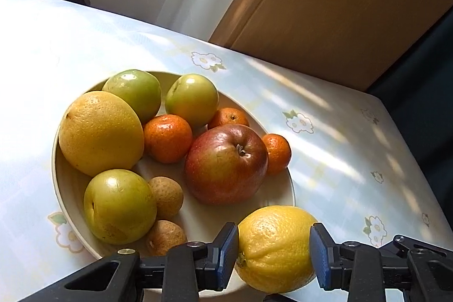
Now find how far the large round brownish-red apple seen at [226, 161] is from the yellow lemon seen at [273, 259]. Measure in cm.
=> 8.0 centimetres
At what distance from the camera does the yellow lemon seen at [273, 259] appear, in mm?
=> 152 millimetres
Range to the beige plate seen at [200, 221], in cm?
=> 23.0 centimetres
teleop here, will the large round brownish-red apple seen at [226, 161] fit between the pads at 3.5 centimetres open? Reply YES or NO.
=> NO
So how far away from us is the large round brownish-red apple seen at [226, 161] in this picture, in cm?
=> 20.8 centimetres
